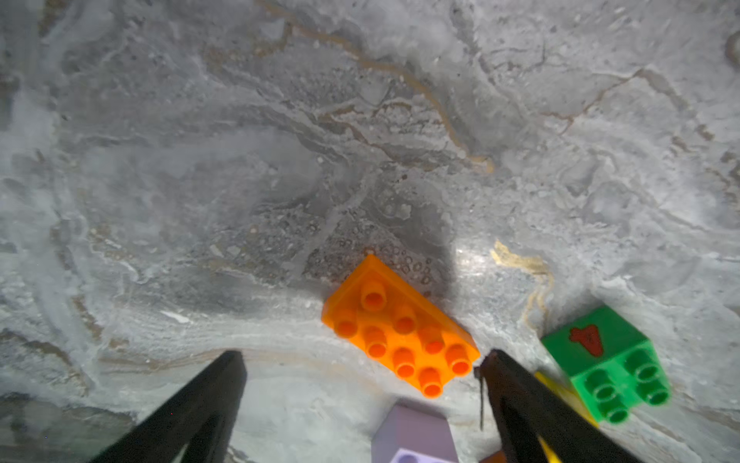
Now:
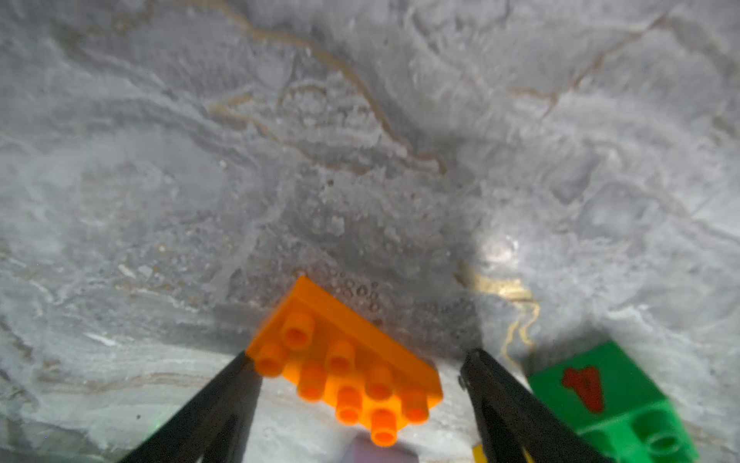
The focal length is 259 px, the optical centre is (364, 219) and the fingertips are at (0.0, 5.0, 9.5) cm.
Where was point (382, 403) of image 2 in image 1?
[434, 358]
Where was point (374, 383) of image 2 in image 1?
[427, 341]
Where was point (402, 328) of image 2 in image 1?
[446, 299]
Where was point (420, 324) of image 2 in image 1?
[461, 295]
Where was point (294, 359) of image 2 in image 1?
[364, 322]
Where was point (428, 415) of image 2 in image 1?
[469, 369]
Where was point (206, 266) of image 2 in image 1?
[289, 246]
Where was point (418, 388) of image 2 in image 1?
[461, 346]
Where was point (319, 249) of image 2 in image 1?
[388, 231]
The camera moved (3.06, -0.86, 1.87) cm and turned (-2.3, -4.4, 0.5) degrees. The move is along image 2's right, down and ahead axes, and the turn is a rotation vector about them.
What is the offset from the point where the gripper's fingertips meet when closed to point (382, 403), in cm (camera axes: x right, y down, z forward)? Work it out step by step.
In image 1: (434, 358)
Lens distortion: small
Corrected for the turn = (434, 358) rotated by (2.3, 4.4, -0.5) degrees = (455, 347)
Disparity in x = 455 - 382 = 73 px
Pixels from centre = 455 - 364 = 91 px
Depth = (focal length · move right - pixels from centre · move ahead) / disparity = (259 · 3.06 - 91 · 1.87) / 73 = (792.54 - 170.17) / 73 = 622.37 / 73 = 8.5 cm
Right of the camera ≈ 0.6 cm
Down from the camera ≈ 5.7 cm
Offset = (right, down, depth) - fingertips = (0.6, 5.7, 8.5) - (0.0, 5.0, 9.5) = (0.6, 0.7, -1.0) cm
Between the fingers? yes
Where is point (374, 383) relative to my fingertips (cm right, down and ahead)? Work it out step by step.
In image 1: (427, 341)
Lens distortion: small
Corrected for the turn = (427, 341) rotated by (2.3, 4.4, -0.5) degrees = (448, 330)
Disparity in x = 448 - 374 = 74 px
Pixels from centre = 448 - 364 = 84 px
Depth = (focal length · move right - pixels from centre · move ahead) / disparity = (259 · 3.06 - 84 · 1.87) / 74 = (792.54 - 157.08) / 74 = 635.46 / 74 = 8.6 cm
Right of the camera ≈ 0.3 cm
Down from the camera ≈ 5.1 cm
Offset = (right, down, depth) - fingertips = (0.3, 5.1, 8.6) - (0.0, 5.0, 9.5) = (0.3, 0.1, -0.9) cm
Between the fingers? yes
